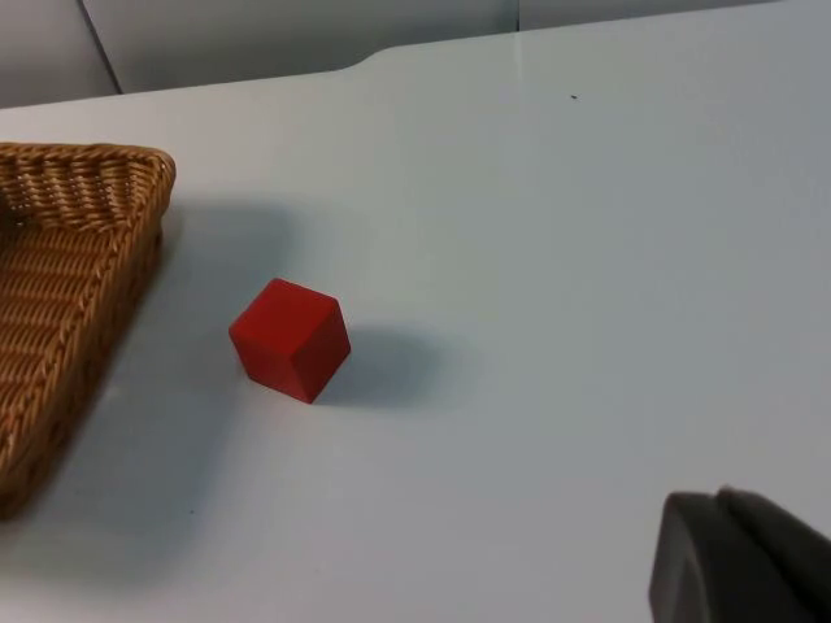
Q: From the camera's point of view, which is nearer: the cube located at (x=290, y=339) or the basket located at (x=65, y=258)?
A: That's the cube.
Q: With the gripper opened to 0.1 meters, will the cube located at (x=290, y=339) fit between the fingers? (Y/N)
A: Y.
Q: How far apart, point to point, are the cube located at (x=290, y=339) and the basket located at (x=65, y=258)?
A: Around 9.1 inches, point to point.
